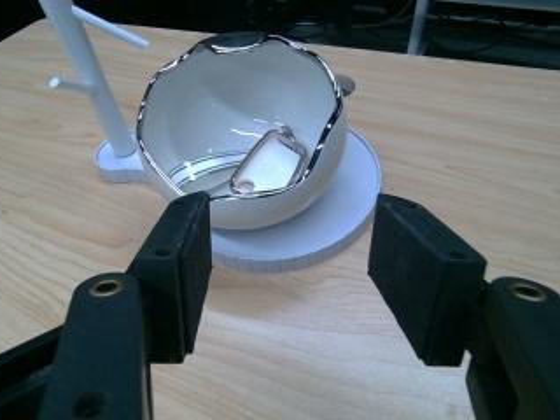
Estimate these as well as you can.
| point (105, 67) depth | 490 millimetres |
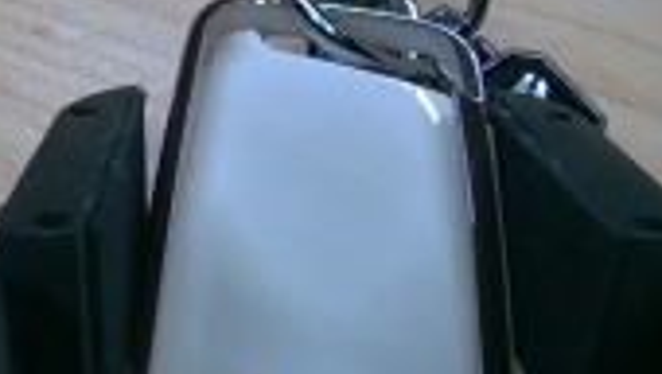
| point (504, 126) depth | 92 millimetres |
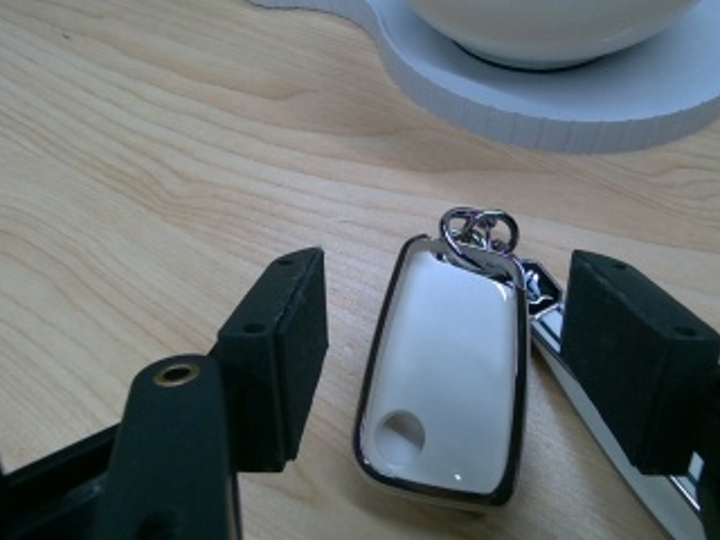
| point (187, 291) depth | 165 millimetres |
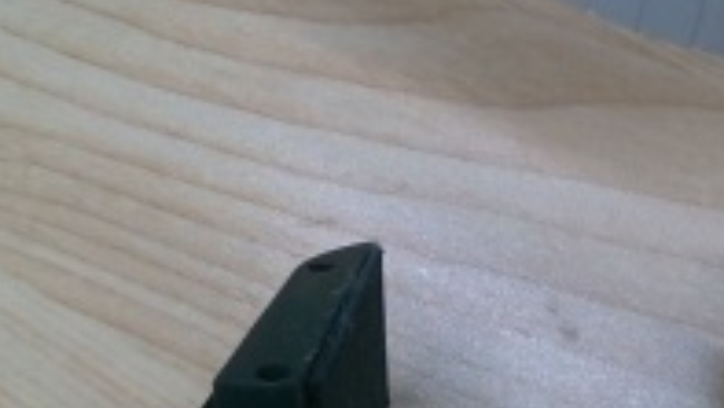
| point (398, 306) depth | 117 millimetres |
